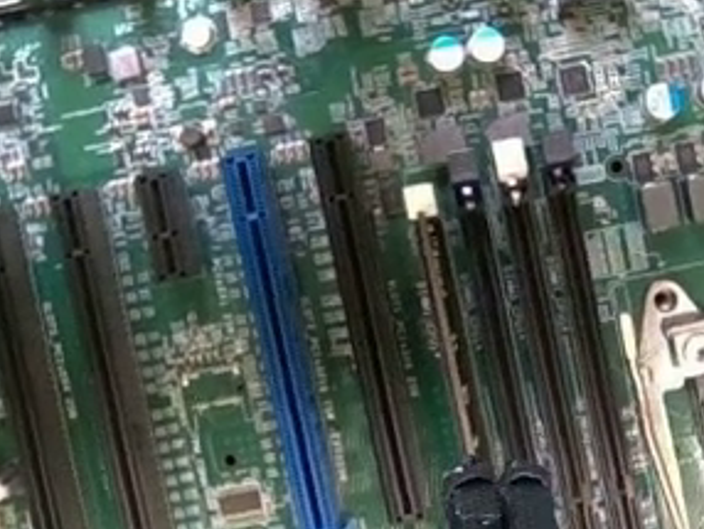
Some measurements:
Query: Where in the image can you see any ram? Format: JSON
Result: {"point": [444, 343]}
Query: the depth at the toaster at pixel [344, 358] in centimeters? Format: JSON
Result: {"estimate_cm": null}
